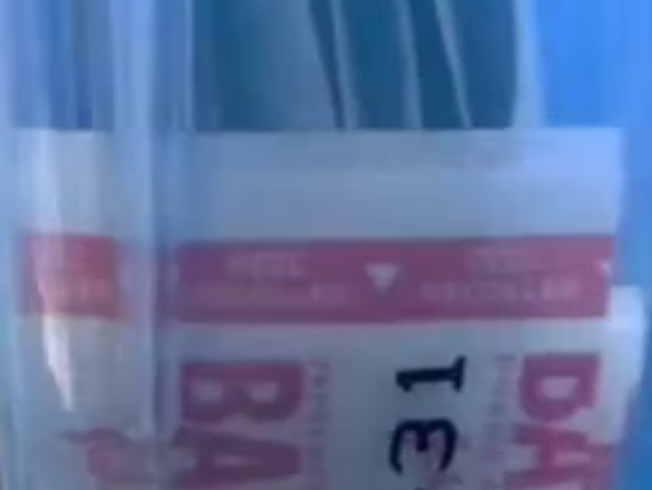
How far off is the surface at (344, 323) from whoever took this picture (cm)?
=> 5.3 centimeters
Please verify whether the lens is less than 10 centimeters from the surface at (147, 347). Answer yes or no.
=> yes
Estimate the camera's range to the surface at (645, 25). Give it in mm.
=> 55 millimeters
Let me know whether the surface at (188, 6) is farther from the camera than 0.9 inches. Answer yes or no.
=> yes
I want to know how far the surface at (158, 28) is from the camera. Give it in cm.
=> 4.9 centimeters
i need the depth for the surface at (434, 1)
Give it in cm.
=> 5.1 centimeters
